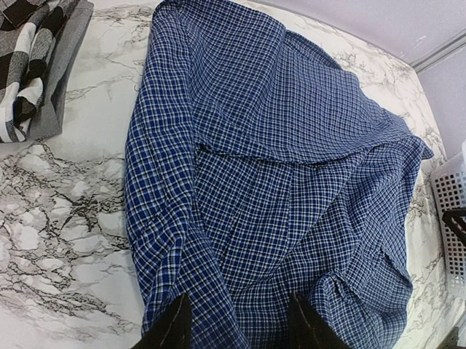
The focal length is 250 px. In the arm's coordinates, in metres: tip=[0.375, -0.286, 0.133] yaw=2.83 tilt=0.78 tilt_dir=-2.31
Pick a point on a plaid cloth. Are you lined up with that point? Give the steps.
Plaid cloth: at (271, 177)
Going straight down, the gripper lands at: (202, 283)
Gap right in the picture ~ 0.083 m
Gap up in the picture ~ 0.093 m
Picture right, in the arm's axes = (cos(yaw), sin(yaw)) = (cos(2.83), sin(2.83)) = (-0.952, 0.307)
Picture up, in the arm's axes = (-sin(yaw), cos(yaw)) = (-0.307, -0.952)
Move = gap right * picture right + gap up * picture up = 0.083 * (-0.952, 0.307) + 0.093 * (-0.307, -0.952) = (-0.108, -0.063) m
New position = tip + move = (0.375, -0.286) + (-0.108, -0.063) = (0.267, -0.349) m
Distance to move = sqrt((-0.108)**2 + (-0.063)**2) = 0.125 m
Lined up (within 0.02 m)? 0.125 >= 0.02, so no
